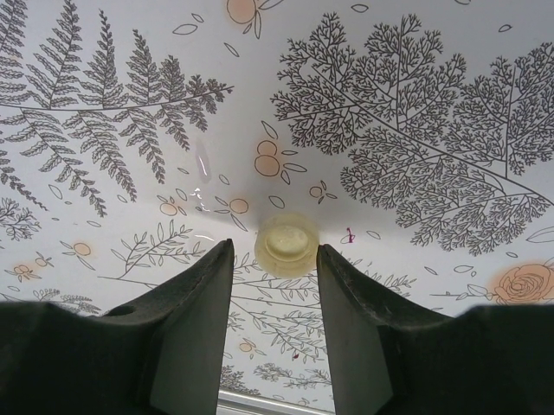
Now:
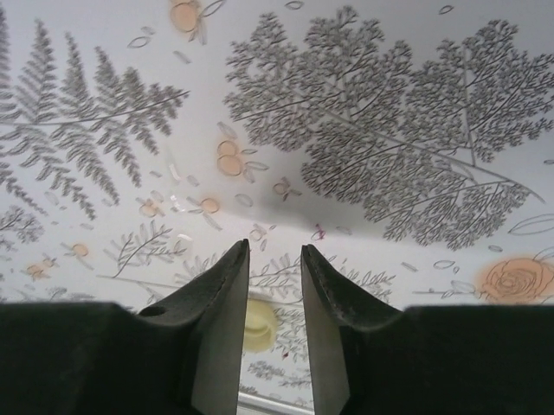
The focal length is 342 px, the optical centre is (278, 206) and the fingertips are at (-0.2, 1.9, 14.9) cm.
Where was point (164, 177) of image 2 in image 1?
[193, 174]
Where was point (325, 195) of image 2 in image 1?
[361, 200]
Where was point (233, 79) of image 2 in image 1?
[283, 78]
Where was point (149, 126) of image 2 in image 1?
[183, 120]
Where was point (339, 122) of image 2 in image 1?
[386, 129]
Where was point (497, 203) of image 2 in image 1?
[520, 213]
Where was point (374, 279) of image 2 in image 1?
[395, 282]
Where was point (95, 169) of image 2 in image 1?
[113, 162]
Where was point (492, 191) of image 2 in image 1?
[517, 202]
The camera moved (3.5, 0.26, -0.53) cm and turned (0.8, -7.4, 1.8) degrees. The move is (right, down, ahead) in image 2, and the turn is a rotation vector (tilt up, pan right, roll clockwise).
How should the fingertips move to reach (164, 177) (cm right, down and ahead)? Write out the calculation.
Same point in image 1: (193, 174)
Lens distortion: small
Without the rotation = (193, 174) rotated by (-0.8, 7.4, -1.8) degrees = (238, 181)
Shift in x = 238 - 164 = 74 px
Pixels from centre = 238 - 278 = -40 px
Depth = (focal length * move right - pixels from centre * move ahead) / shift = (342 * 3.5 - (-40) * (-0.53)) / 74 = (1197 - 21.2) / 74 = 1175.8 / 74 = 15.9 cm
Right of the camera = (x - centre x) * depth / focal length = (164 - 278) * 15.9 / 342 = -5.3 cm
Down from the camera = (y - centre y) * depth / focal length = (177 - 206) * 15.9 / 342 = -1.3 cm
Offset = (right, down, depth) - fingertips = (-5.3, -1.3, 15.9) - (-0.2, 1.9, 14.9) = (-5.1, -3.2, 1.0) cm
Would the fingertips close on that exact spot? no
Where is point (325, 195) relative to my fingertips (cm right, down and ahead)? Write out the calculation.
Same point in image 1: (361, 200)
Lens distortion: small
Without the rotation = (361, 200) rotated by (-0.8, 7.4, -1.8) degrees = (409, 201)
Shift in x = 409 - 325 = 84 px
Pixels from centre = 409 - 278 = 131 px
Depth = (focal length * move right - pixels from centre * move ahead) / shift = (342 * 3.5 - 131 * (-0.53)) / 84 = (1197 - (-69.43)) / 84 = 1266.43 / 84 = 15.1 cm
Right of the camera = (x - centre x) * depth / focal length = (325 - 278) * 15.1 / 342 = 2.1 cm
Down from the camera = (y - centre y) * depth / focal length = (195 - 206) * 15.1 / 342 = -0.5 cm
Offset = (right, down, depth) - fingertips = (2.1, -0.5, 15.1) - (-0.2, 1.9, 14.9) = (2.3, -2.4, 0.2) cm
Would the fingertips close on that exact spot? no
